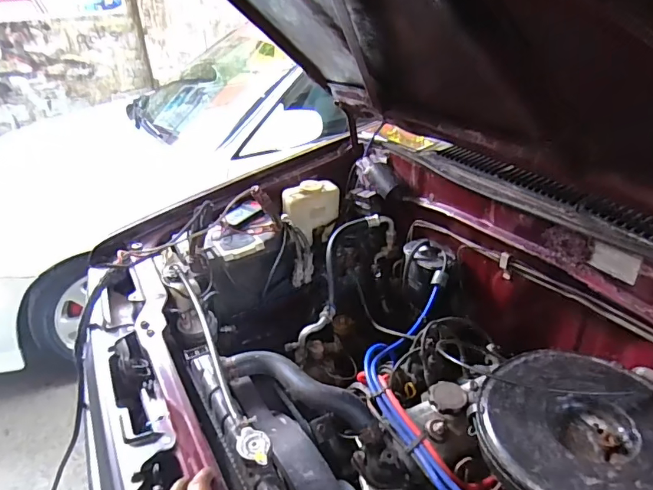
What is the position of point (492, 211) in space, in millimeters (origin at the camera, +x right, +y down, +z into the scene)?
(322, -66, 926)

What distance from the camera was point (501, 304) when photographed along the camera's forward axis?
0.994 metres

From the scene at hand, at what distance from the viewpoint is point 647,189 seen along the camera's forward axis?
2.118 ft

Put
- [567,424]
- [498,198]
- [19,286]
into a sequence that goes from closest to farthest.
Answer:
1. [567,424]
2. [498,198]
3. [19,286]

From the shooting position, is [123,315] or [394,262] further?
[394,262]

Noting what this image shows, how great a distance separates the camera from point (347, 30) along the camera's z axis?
0.788 meters

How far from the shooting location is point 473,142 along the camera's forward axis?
878mm

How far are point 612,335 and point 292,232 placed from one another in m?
0.651

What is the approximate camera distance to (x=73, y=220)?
171.7cm

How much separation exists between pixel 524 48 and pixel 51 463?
167.0 cm

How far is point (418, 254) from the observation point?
1.061m

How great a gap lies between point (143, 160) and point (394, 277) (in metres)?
1.247

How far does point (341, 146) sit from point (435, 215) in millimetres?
336

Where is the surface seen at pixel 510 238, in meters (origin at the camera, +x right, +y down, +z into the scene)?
(0.348, -0.013, 0.901)

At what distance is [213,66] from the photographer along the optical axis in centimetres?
269.4

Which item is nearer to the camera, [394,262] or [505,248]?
[505,248]

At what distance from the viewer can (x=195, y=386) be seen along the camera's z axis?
2.521 feet

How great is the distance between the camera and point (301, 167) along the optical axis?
123.1 centimetres

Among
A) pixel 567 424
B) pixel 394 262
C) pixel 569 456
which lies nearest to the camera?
pixel 569 456

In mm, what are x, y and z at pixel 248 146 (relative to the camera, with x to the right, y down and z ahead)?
(-286, -361, 1735)

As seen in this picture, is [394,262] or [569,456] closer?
[569,456]

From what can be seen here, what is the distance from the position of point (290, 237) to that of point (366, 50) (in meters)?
0.430

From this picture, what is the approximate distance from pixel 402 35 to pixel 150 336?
25.40 inches
